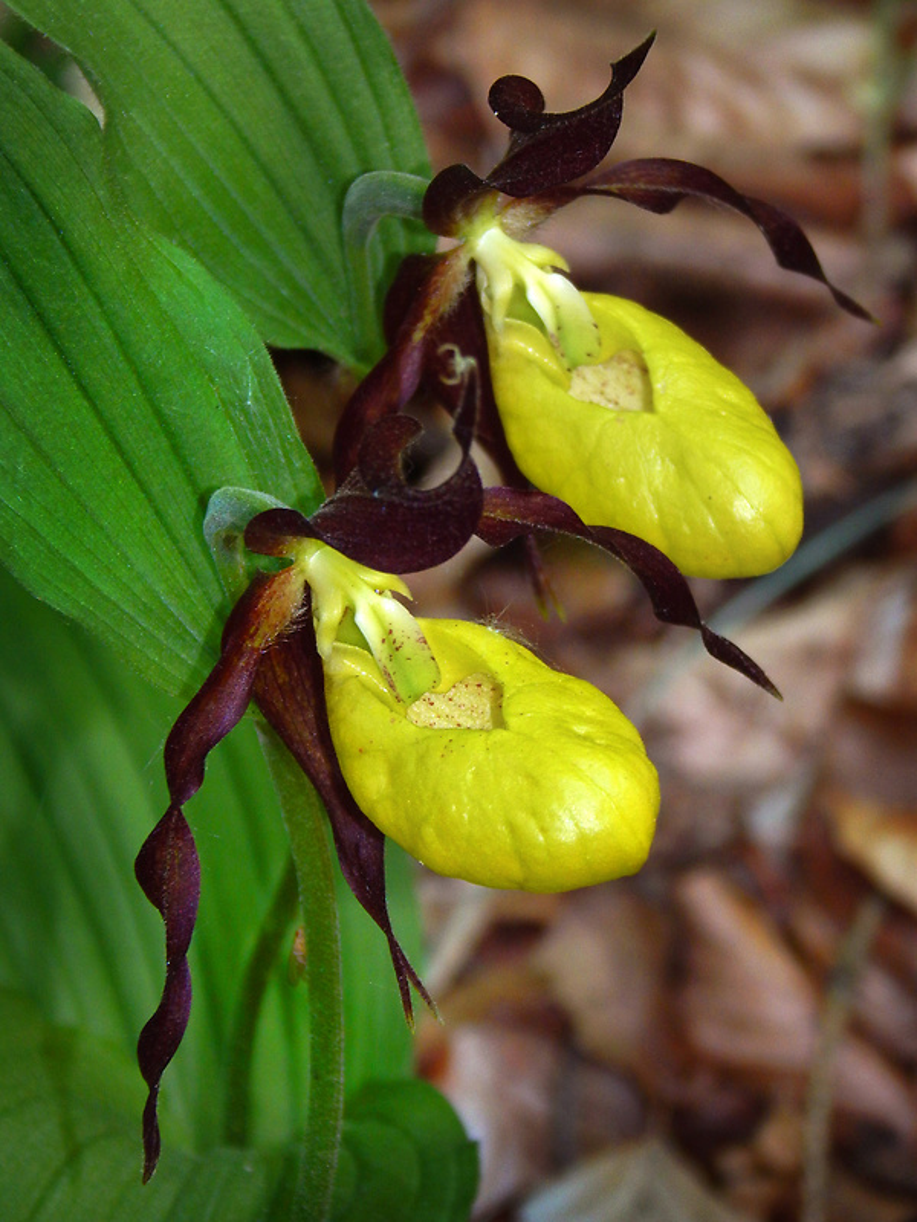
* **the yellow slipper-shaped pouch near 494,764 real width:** 2.0 centimetres.
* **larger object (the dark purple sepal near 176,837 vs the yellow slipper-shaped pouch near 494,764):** The dark purple sepal.
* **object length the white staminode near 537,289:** 1.8 centimetres.
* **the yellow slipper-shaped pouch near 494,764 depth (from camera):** 15.1 centimetres.
